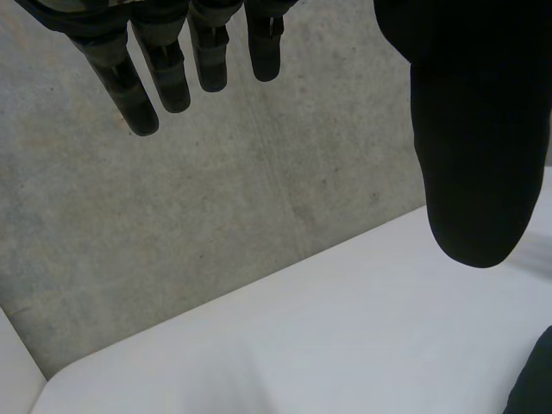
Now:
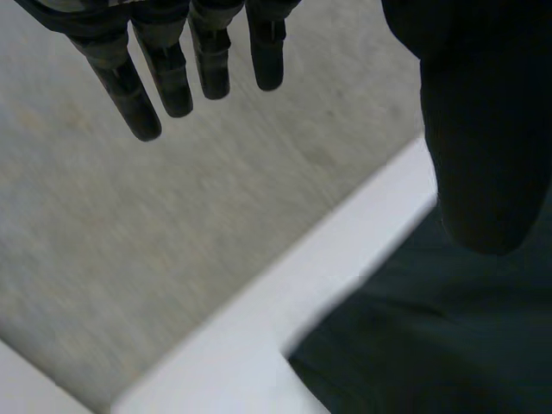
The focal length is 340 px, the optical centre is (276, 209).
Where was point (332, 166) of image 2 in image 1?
[312, 223]
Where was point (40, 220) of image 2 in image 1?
[59, 191]
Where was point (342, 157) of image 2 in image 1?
[322, 219]
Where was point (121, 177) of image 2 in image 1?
[140, 178]
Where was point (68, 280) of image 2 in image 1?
[63, 249]
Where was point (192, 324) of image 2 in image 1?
[154, 318]
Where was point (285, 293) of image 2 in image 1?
[243, 316]
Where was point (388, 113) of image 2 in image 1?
[369, 196]
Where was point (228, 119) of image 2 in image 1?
[243, 160]
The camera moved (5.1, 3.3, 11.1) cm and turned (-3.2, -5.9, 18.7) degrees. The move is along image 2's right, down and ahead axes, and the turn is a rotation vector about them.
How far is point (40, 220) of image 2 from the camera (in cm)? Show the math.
Same point in image 1: (59, 191)
Lens distortion: small
With the camera's turn undone = (59, 191) rotated by (3.2, 5.9, -18.7) degrees = (107, 235)
Parallax in x = 107 - 40 = 67 px
Pixels from centre = 107 - 276 = -169 px
Depth = (focal length × move right - pixels from centre × move ahead) / parallax = (340 × 5.1 - (-169) × 11.1) / 67 = (1734 - (-1875.9)) / 67 = 3609.9 / 67 = 53.9 cm
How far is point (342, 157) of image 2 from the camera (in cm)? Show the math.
Same point in image 1: (322, 219)
Lens distortion: small
With the camera's turn undone = (322, 219) rotated by (3.2, 5.9, -18.7) degrees = (355, 179)
Parallax in y = 179 - 157 = 22 px
Pixels from centre = 179 - 209 = -30 px
Depth = (focal length × move down - pixels from centre × move ahead) / parallax = (340 × 3.3 - (-30) × 11.1) / 22 = (1122 - (-333)) / 22 = 1455 / 22 = 66.1 cm
